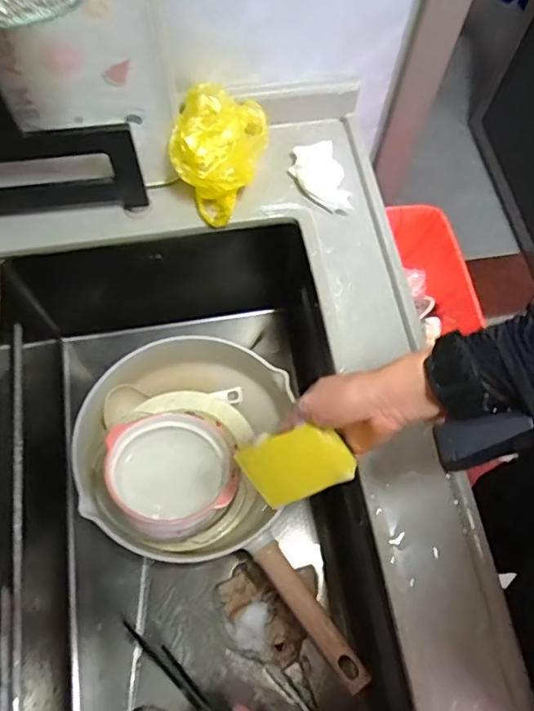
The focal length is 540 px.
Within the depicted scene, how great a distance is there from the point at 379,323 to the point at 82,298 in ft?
1.333

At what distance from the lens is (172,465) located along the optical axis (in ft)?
2.255

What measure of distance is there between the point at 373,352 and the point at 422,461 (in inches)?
4.98

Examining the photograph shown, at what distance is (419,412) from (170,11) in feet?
1.651

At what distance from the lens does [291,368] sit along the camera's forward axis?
87.2cm

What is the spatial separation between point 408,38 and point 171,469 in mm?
597

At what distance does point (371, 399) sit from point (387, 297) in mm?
210

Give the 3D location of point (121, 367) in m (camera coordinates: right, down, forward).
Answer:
(-0.198, 0.016, 0.737)

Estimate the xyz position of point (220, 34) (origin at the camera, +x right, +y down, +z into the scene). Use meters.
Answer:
(-0.054, -0.366, 0.618)

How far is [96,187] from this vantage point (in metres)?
0.617

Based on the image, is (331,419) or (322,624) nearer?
(331,419)

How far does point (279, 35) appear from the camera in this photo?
630 mm

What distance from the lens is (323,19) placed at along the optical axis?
61.6 cm

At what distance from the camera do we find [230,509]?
0.647 metres

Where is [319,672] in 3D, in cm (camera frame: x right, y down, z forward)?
(6.5, 38.9, 66.6)

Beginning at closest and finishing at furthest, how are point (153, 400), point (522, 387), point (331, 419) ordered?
point (522, 387), point (331, 419), point (153, 400)

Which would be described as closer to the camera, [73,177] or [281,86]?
[73,177]

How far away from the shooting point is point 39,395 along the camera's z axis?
0.872 m

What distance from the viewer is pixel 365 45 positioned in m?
0.642

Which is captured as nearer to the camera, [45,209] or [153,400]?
[45,209]

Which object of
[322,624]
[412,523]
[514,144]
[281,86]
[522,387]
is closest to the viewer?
[522,387]

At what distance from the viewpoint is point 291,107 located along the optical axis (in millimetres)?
696

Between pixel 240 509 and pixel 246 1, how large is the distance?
577 mm
